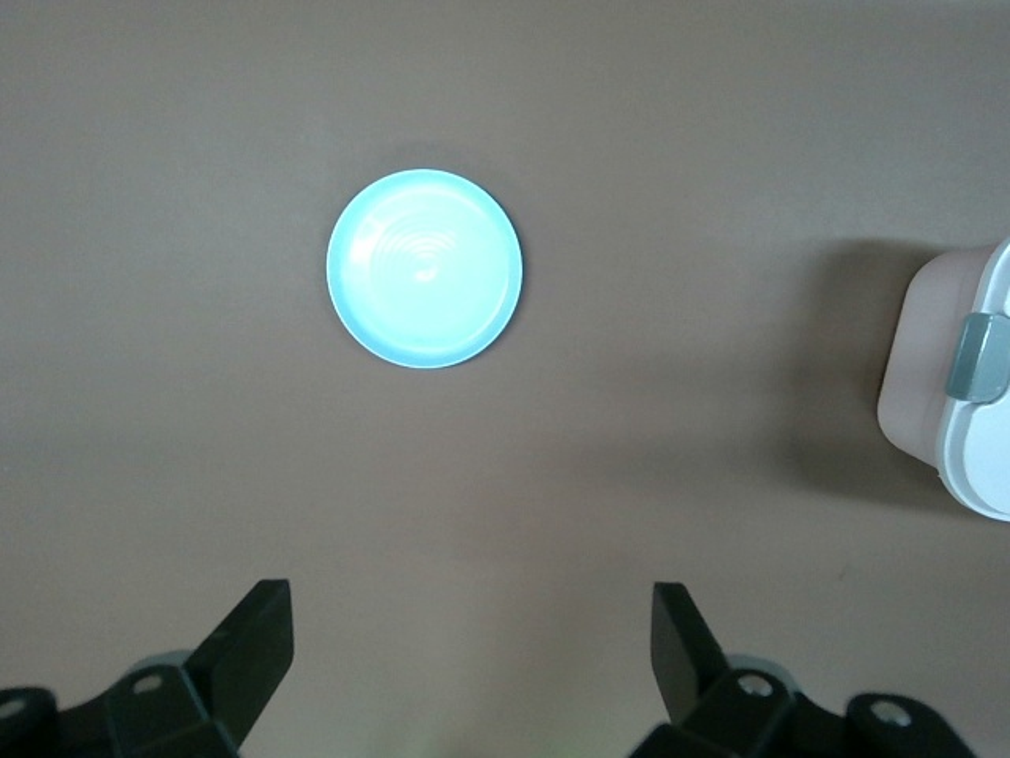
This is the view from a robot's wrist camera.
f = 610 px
Query: how wide would u say the light blue plate is
Use millimeters.
Result: roughly 188 mm
Query: I want to know how far the light blue plate is from the camera. Use millimeters.
Result: Somewhere near 590 mm.
